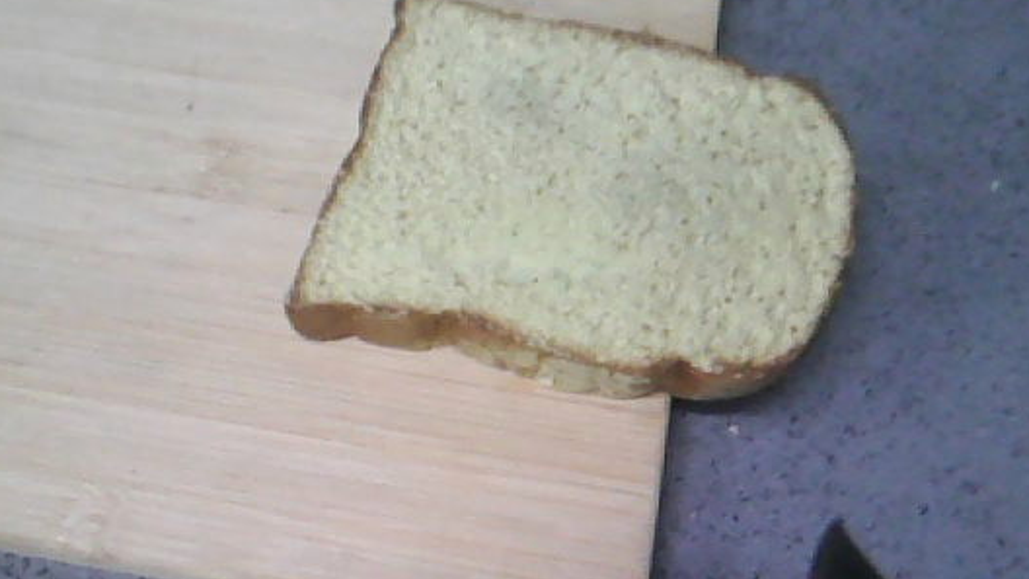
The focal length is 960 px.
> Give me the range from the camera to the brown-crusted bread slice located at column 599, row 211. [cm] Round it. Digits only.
26
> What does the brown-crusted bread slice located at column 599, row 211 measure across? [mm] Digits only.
138
